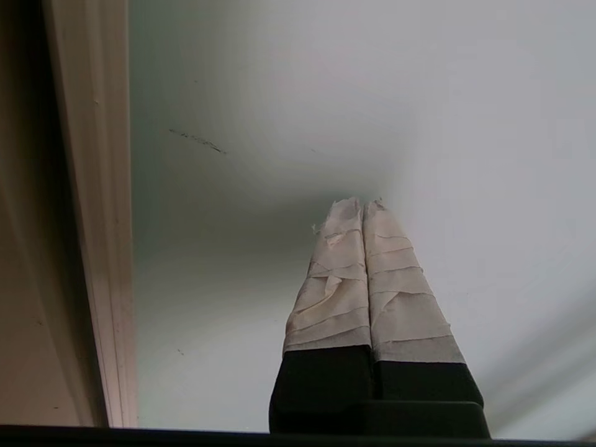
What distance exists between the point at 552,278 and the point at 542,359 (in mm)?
126

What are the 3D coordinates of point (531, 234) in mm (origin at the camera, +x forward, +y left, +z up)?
(213, -127, -6)

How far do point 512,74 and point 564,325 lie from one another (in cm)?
23.4

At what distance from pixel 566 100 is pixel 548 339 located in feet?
0.735

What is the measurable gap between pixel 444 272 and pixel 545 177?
0.071 metres

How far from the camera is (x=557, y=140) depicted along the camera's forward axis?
0.170m

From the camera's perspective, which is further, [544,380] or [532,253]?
[544,380]

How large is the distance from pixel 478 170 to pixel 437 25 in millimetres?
71

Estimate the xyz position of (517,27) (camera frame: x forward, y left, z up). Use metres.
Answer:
(0.133, -0.075, 0.067)

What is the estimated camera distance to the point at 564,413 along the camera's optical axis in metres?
0.449

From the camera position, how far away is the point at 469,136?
6.38 inches

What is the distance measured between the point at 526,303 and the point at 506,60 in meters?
0.183

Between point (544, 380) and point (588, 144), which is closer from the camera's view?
point (588, 144)

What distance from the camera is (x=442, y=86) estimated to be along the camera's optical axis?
144 mm

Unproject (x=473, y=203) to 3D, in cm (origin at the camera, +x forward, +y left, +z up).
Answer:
(18.9, -8.4, 1.0)

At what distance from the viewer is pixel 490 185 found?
182 mm

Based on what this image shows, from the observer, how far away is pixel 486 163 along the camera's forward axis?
0.568 ft

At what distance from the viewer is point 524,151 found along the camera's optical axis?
6.74 inches

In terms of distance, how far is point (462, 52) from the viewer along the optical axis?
13.7cm

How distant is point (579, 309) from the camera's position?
0.281m
